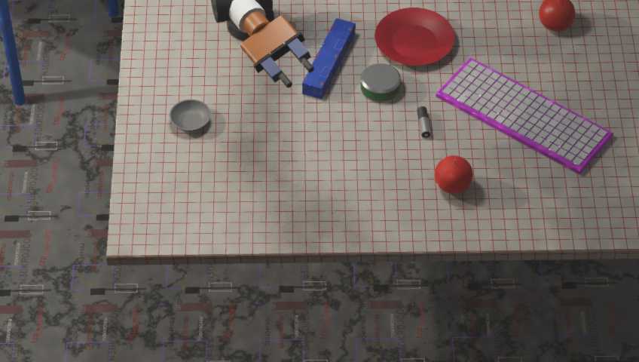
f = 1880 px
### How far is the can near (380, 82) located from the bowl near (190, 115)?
0.41 m

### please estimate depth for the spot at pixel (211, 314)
4.38 m

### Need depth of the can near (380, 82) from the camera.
3.97 m

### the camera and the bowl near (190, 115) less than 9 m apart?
yes

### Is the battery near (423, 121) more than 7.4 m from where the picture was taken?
no

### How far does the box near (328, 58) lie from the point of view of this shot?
4.02 m

